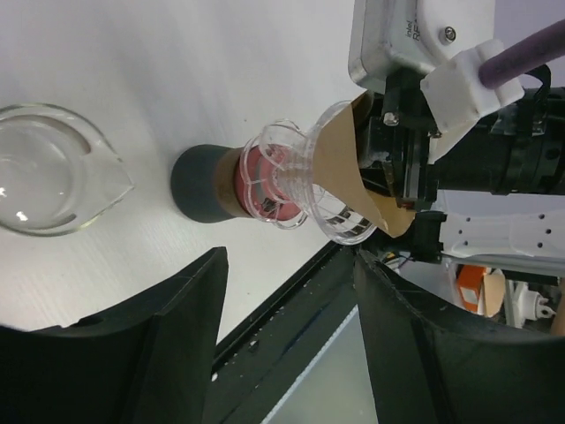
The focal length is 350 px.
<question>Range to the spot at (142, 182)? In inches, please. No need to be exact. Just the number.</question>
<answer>14</answer>
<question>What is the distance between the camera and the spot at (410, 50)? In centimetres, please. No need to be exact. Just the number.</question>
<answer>11</answer>
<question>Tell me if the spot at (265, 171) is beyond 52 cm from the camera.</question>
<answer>no</answer>
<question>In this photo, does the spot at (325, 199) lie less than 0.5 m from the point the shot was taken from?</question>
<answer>yes</answer>
